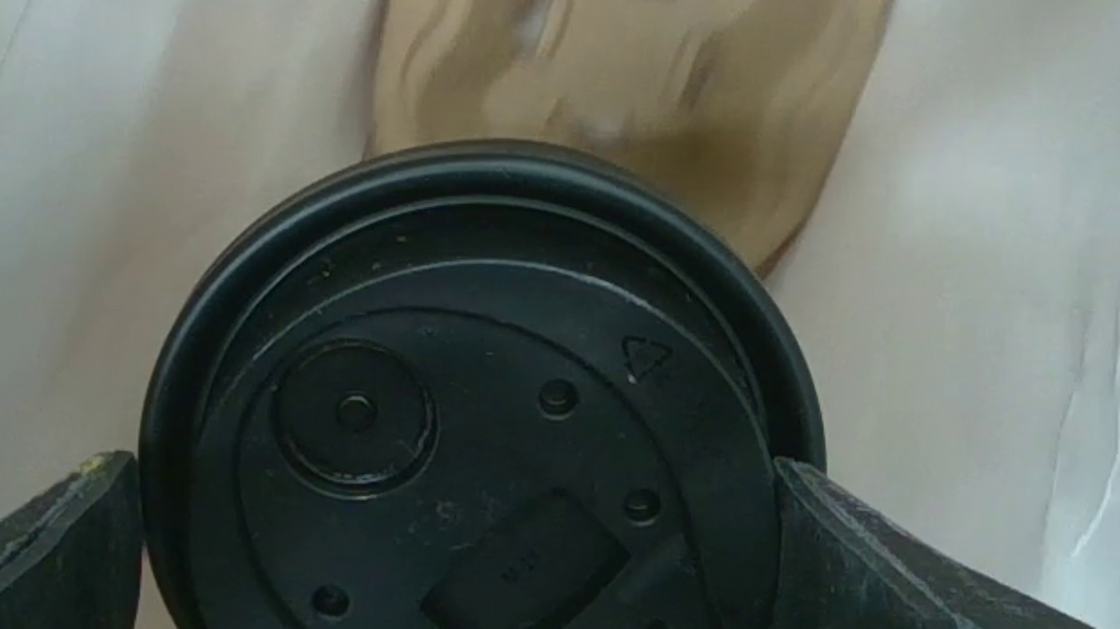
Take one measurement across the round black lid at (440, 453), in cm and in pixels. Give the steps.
Real size ≈ 7.9 cm
Edges: (179, 323), (778, 623)
Size in pixels = √((778 − 179)² + (623 − 323)²) = 670 px
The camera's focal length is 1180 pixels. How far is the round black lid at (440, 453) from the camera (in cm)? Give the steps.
Distance = focal length × real size / size in pixels = 1180 × 7.9 / 670 = 13.9 cm
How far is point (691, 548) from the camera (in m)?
0.14
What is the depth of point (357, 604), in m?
0.14
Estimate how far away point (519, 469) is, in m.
0.14
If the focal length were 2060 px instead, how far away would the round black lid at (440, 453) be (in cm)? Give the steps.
Distance = focal length × real size / size in pixels = 2060 × 7.9 / 670 = 24.3 cm
